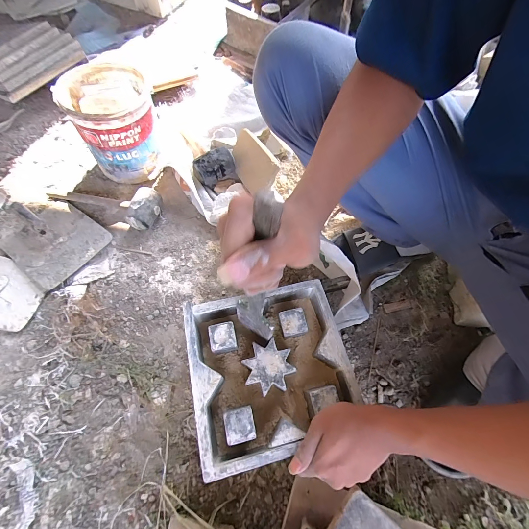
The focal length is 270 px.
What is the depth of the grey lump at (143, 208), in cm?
63.3
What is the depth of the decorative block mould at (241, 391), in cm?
42.1
